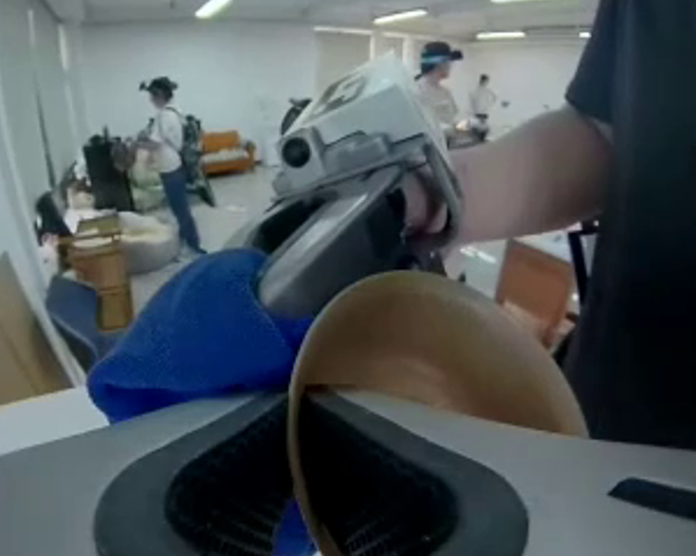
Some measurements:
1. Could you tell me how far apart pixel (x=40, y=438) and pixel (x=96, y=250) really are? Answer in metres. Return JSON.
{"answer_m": 1.687}
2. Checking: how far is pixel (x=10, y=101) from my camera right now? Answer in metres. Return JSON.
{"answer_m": 1.421}
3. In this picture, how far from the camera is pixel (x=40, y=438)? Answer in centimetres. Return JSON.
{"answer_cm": 37.3}
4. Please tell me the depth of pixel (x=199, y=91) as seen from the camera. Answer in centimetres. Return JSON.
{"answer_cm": 432.8}
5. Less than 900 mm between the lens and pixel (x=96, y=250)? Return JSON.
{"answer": false}
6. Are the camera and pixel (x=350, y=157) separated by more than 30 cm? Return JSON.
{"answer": false}
